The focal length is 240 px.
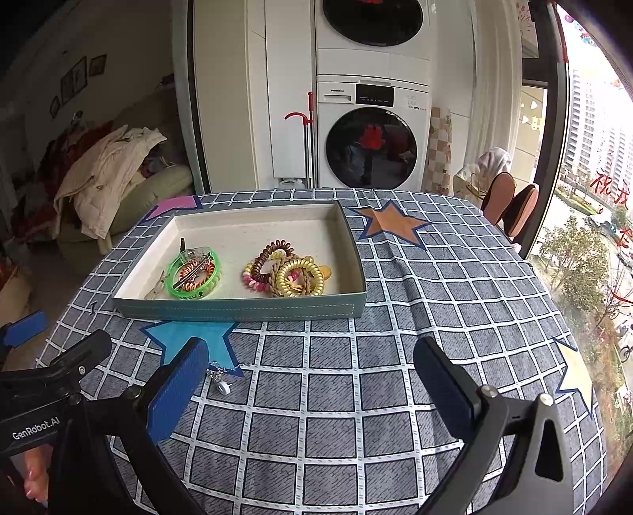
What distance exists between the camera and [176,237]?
37.7 centimetres

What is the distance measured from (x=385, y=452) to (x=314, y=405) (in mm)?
70

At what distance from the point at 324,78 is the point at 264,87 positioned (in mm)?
322

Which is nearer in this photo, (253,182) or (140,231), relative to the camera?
(140,231)

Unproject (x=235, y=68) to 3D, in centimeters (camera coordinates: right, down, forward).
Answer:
(-31.2, -85.1, 72.7)

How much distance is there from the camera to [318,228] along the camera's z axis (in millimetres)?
377

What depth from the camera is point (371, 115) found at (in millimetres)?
1031

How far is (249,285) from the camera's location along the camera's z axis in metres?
0.270

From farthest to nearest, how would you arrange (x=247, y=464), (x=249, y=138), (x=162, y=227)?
(x=249, y=138) → (x=162, y=227) → (x=247, y=464)

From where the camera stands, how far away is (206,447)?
5.52 inches

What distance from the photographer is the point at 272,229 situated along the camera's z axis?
14.84 inches

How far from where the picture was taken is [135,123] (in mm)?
1037

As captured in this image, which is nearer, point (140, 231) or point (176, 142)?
point (140, 231)

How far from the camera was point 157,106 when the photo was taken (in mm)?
1055

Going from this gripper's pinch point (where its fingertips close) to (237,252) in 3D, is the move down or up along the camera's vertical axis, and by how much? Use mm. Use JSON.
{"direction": "up", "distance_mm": 63}

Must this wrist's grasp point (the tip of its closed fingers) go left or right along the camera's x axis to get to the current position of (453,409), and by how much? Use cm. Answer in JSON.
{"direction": "right", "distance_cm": 4.9}

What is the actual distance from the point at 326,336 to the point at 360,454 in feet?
0.377

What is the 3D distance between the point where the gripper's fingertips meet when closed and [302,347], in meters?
0.094

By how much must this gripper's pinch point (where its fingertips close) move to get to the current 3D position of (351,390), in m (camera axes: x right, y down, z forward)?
(0.033, 0.062, 0.053)

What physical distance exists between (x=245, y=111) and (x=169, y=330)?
987 millimetres

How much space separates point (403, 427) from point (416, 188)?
1.375 m

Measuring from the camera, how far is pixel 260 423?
16.0 centimetres

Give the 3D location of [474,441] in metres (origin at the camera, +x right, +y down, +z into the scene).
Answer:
(0.045, 0.046, 0.042)

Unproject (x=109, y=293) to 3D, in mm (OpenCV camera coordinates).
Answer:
(-305, 35, 277)

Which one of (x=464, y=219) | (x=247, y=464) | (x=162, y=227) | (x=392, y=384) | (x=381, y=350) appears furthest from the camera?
(x=464, y=219)

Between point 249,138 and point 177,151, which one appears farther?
point 177,151

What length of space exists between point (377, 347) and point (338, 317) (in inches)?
1.98
